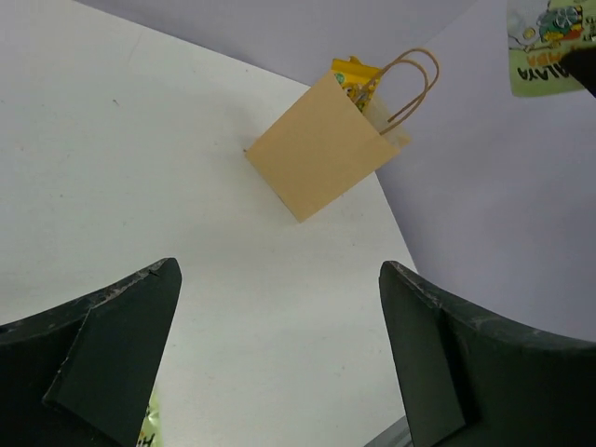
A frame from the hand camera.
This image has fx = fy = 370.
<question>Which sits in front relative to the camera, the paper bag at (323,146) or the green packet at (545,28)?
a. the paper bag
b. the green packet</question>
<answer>b. the green packet</answer>
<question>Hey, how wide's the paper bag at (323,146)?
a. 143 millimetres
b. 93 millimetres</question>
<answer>a. 143 millimetres</answer>
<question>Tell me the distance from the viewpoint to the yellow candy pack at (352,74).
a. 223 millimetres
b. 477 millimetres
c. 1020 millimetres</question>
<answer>b. 477 millimetres</answer>
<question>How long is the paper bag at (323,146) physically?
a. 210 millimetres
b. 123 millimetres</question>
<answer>a. 210 millimetres</answer>
